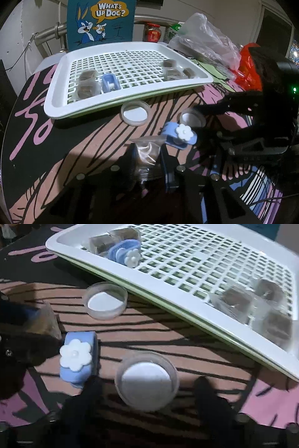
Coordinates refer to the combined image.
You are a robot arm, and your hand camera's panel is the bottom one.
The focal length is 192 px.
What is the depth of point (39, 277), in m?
0.203
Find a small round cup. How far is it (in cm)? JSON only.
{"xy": [147, 384], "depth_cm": 12.8}
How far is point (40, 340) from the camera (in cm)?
12.0
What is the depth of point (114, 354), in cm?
14.4
